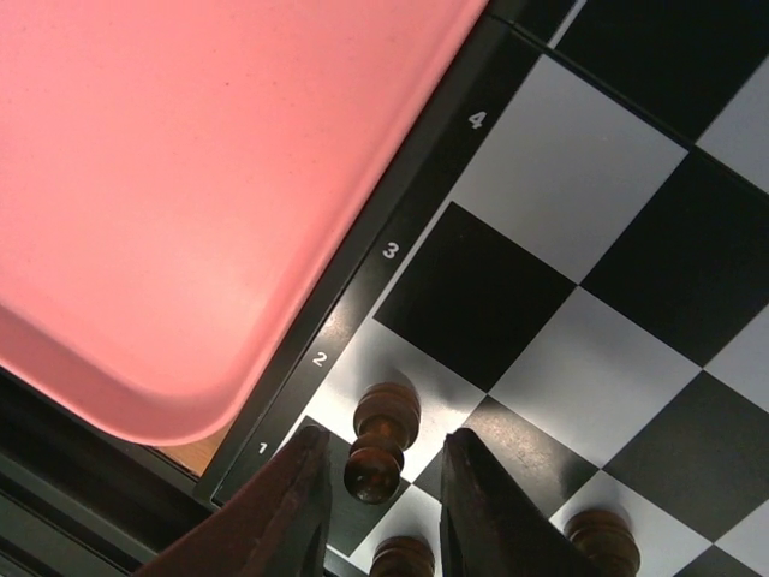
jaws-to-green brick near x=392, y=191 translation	no green brick in view
